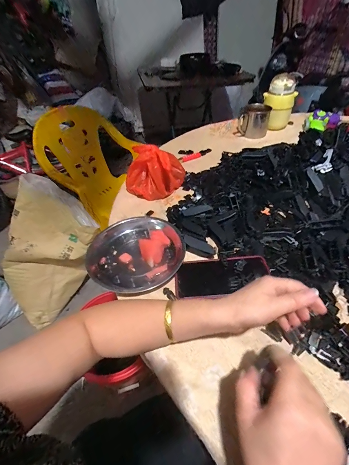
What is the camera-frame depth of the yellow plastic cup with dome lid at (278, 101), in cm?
83.3
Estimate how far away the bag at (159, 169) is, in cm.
61.6
